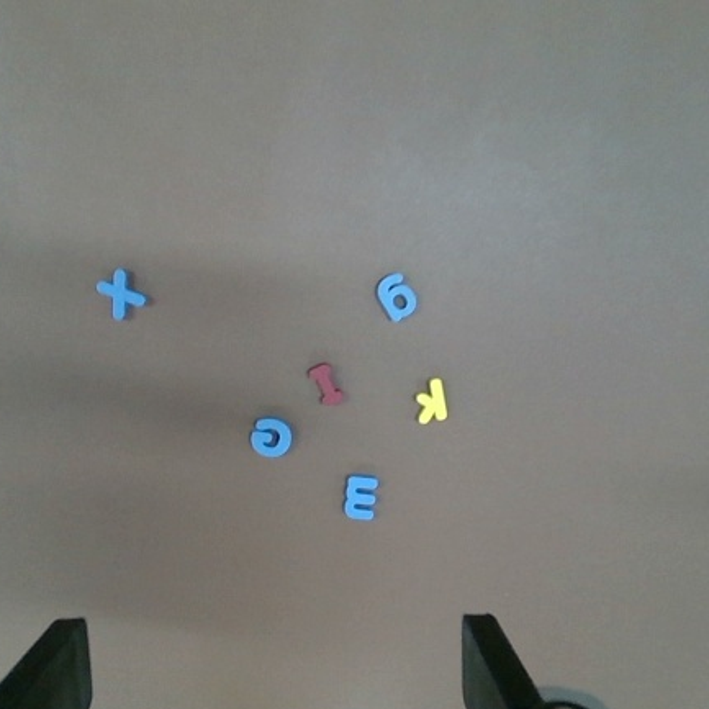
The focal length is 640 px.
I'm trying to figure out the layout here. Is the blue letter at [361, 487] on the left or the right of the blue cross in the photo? right
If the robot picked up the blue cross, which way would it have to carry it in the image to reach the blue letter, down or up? down
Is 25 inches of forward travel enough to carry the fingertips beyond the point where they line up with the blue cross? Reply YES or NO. YES
